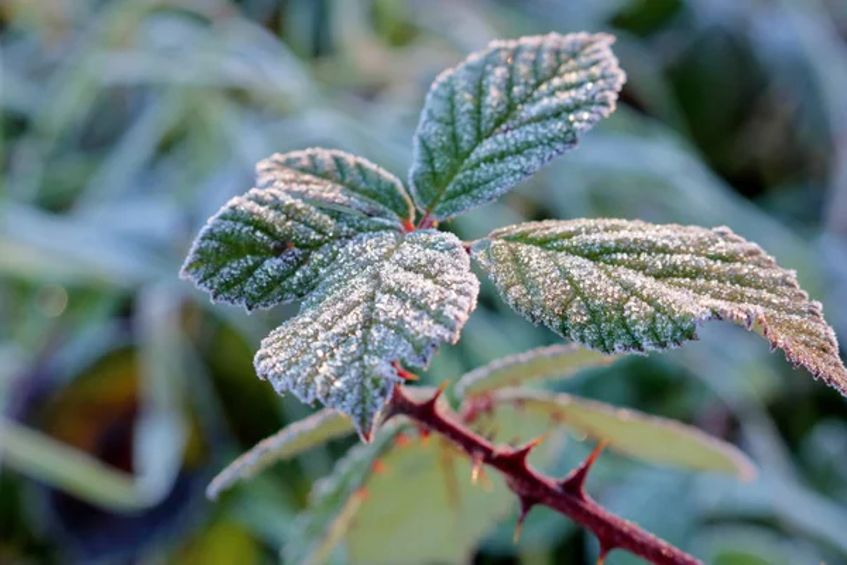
From where the camera stands, is the curled leaf seen at x=655, y=287 or the green leaf seen at x=630, y=431 closer?
the curled leaf
Taking 7 cm as the threshold, is the thorn on stem seen at x=582, y=473 beyond it from the camera? Write 1 for yes and 0 for no.
1
How far away does the surface at x=658, y=304 sit from the point where this was shot?
about 14.0 cm
